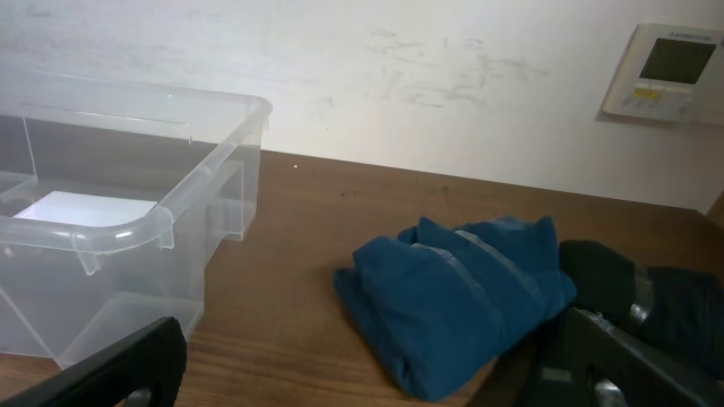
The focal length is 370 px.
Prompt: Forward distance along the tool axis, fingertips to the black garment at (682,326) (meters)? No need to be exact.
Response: roughly 0.18 meters

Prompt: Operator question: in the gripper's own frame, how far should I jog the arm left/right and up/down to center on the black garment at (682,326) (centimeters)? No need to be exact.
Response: 29 centimeters to the right, 16 centimeters down

